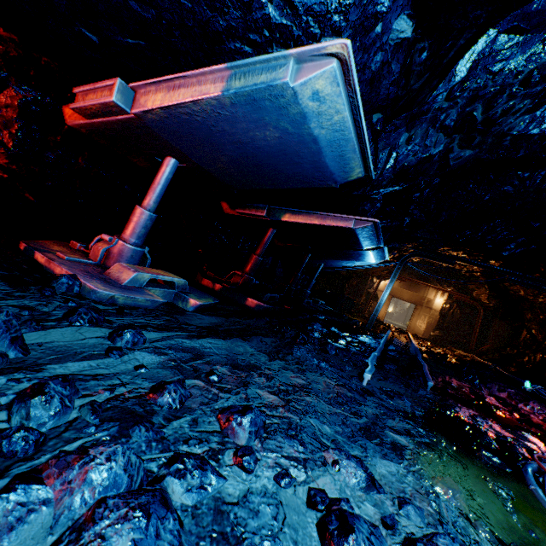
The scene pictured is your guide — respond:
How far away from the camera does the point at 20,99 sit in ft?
11.7

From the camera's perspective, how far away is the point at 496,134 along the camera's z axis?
10.1 ft

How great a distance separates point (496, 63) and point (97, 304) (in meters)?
4.39

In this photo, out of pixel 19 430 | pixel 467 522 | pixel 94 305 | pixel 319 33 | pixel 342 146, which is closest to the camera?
pixel 19 430

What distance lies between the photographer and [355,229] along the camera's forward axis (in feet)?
14.8

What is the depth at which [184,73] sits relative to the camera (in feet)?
7.02

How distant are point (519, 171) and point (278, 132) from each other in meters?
5.75

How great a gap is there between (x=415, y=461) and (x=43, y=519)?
79.3 inches

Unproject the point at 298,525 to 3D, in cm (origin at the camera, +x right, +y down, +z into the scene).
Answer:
(10, 97, 105)

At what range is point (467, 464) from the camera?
226cm

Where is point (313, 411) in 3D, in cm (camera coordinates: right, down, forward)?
(29, 100, 196)

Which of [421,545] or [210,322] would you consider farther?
[210,322]

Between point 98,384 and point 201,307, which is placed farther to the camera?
point 201,307

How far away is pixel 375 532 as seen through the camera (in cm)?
113

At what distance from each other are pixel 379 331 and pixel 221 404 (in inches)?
466

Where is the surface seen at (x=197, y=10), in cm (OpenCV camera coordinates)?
(-48, -167, 174)

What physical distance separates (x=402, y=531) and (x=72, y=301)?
8.01 ft

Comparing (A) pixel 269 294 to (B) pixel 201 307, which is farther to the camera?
(A) pixel 269 294

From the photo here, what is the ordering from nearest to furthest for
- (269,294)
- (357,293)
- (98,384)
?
(98,384)
(269,294)
(357,293)

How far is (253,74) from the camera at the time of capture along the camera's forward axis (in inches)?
75.2

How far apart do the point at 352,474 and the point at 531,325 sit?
1537 centimetres

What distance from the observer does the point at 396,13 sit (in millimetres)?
1909

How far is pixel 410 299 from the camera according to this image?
70.7 ft
